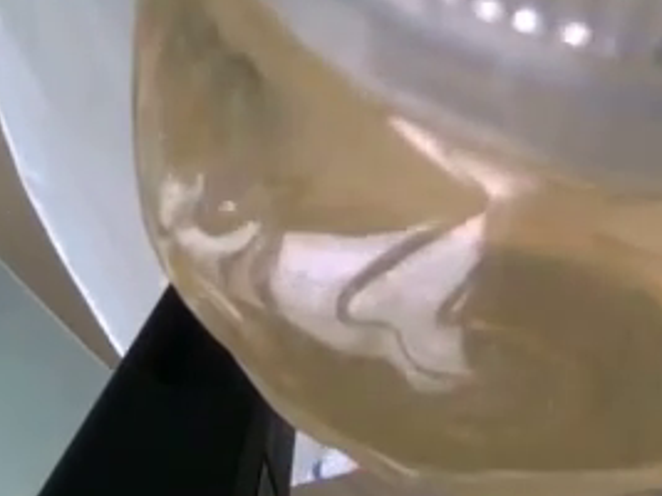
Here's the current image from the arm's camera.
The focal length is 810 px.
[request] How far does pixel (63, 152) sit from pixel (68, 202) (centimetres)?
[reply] 1.7 cm.
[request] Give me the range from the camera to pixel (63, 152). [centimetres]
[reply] 26.2 cm.
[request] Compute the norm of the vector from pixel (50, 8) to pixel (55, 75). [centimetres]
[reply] 2.4 cm.
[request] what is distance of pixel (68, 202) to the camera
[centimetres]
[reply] 25.8 cm.
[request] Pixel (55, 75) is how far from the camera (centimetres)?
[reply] 27.0 cm.
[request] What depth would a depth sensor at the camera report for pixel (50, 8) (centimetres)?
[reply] 27.5 cm.
